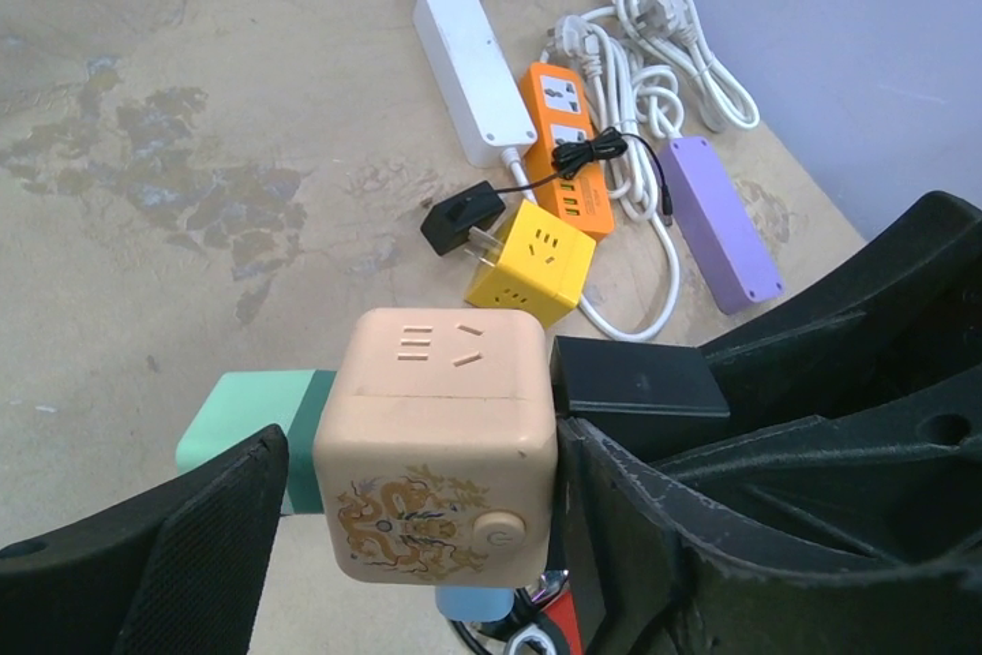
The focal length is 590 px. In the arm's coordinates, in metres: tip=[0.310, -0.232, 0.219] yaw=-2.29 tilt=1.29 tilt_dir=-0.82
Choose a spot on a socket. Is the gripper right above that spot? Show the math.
Socket: pixel (445, 370)
Spot straight below the gripper: (427, 428)
Gap right in the picture: about 0.000 m
Gap up in the picture: about 0.009 m
Picture right, in the arm's axes = (cos(yaw), sin(yaw)) = (cos(-2.29), sin(-2.29)) = (-0.659, -0.752)
Picture up, in the arm's axes = (-sin(yaw), cos(yaw)) = (0.752, -0.659)
Move = gap right * picture right + gap up * picture up = 0.000 * (-0.659, -0.752) + 0.009 * (0.752, -0.659) = (0.007, -0.006) m
New position = tip + move = (0.310, -0.232) + (0.007, -0.006) = (0.317, -0.238) m
Length of the move = sqrt(0.007^2 + (-0.006)^2) = 0.009 m
Lined up (within 0.02 m)? 0.009 < 0.02, so yes
